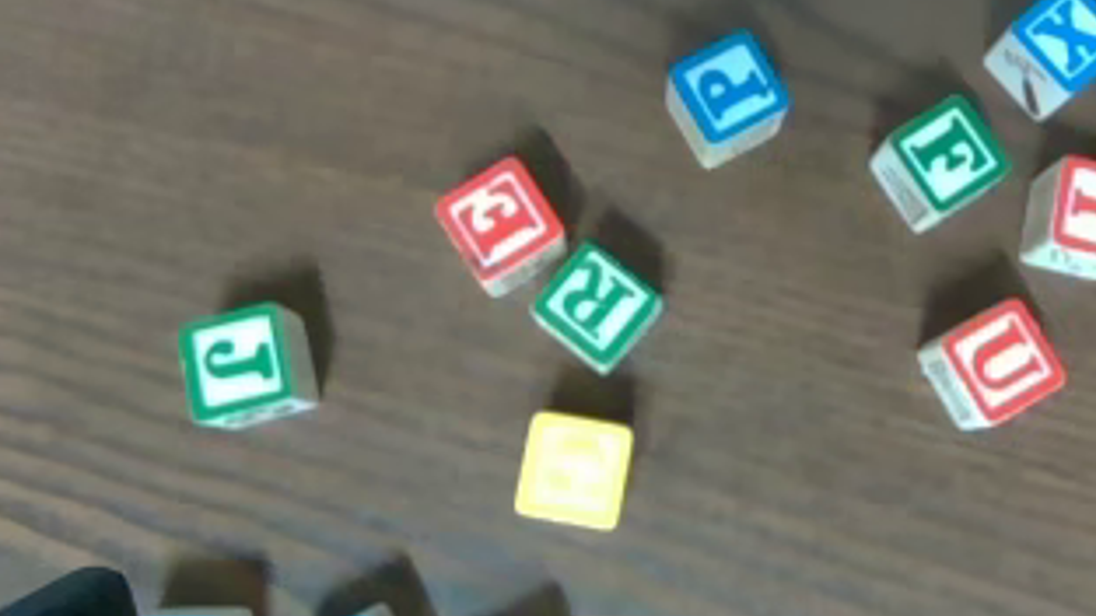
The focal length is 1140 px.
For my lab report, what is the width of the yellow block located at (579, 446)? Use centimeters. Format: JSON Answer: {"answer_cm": 3}
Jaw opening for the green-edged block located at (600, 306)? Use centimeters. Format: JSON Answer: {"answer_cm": 3}
